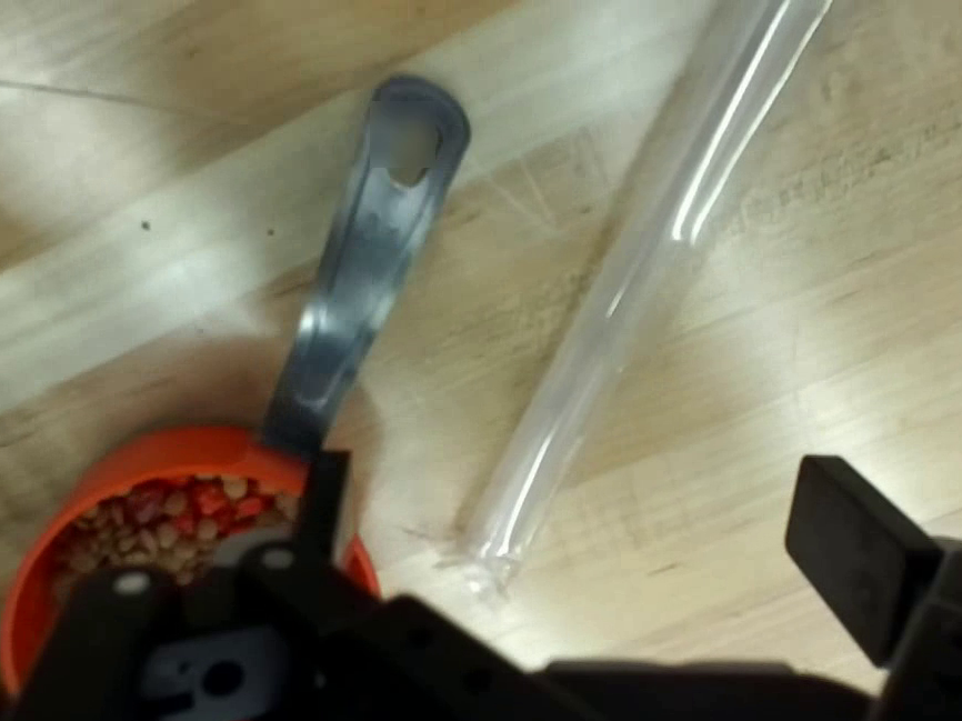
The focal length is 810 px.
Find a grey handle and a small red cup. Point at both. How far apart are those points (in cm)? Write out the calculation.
Grey handle: at (370, 267), depth ~ 16.7 cm
Small red cup: at (181, 444), depth ~ 17.7 cm
Gap in the image plane ~ 5.6 cm
Depth gap = 17.7 - 16.7 = 1.0 cm
Distance = sqrt(gap in the image plane**2 + depth gap**2) = sqrt(5.6**2 + 1.0**2) = 5.7 cm
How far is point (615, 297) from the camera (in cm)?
18.0
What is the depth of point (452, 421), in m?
0.192
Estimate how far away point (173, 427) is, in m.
0.188
